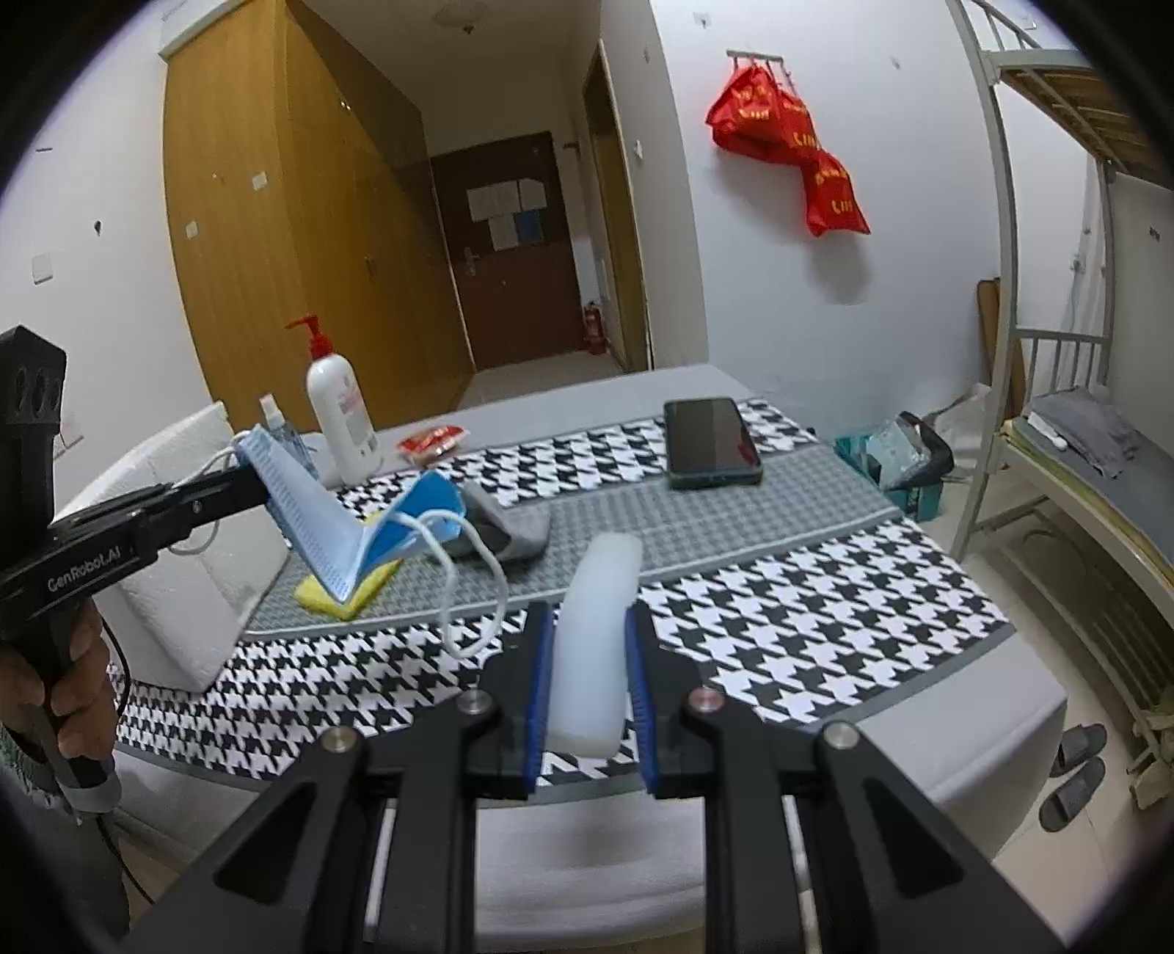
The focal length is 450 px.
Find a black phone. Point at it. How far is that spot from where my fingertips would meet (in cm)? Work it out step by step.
Where the fingertips would meet: at (591, 623), depth ≈ 12.9 cm
Black phone: at (711, 445), depth ≈ 37.7 cm
Forward = object depth − fingertip depth = 37.7 − 12.9 = 24.8 cm
Right of the fingertips ≈ 10.6 cm
Down from the fingertips ≈ -8.3 cm
Distance = √(forward² + right² + down²) = √(24.8² + 10.6² + (-8.3)²) = 28.2 cm
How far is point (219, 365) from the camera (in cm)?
123.1
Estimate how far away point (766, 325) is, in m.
1.29
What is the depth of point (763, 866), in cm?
4.1
